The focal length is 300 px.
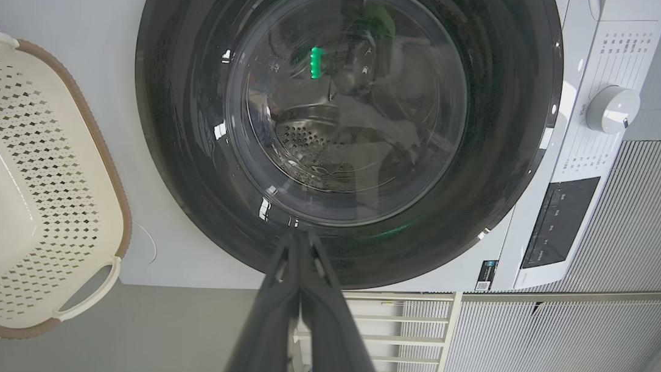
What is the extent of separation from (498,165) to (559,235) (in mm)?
173

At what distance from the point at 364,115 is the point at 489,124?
0.487 feet

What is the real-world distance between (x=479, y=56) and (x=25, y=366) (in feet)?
2.38

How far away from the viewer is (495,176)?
36.6cm

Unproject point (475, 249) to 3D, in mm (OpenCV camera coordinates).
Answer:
(211, 94, 450)

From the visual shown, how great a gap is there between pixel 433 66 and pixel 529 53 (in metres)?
0.10

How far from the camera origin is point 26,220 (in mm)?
387

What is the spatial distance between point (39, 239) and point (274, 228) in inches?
13.79

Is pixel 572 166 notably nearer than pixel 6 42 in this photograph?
No

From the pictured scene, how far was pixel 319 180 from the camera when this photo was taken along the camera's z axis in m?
0.45

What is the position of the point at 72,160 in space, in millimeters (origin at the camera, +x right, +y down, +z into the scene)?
(-359, -36, 381)

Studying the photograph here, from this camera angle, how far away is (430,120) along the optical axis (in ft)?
1.29

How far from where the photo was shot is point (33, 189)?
388 mm

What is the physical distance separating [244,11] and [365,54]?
15.0 cm

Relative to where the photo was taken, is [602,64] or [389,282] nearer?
[602,64]

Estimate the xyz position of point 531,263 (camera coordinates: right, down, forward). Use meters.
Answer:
(0.298, 0.115, 0.458)

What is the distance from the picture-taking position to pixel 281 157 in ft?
1.43

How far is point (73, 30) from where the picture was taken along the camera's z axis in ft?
1.09

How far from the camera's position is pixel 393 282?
43.1cm

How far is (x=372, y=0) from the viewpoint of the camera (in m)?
0.33
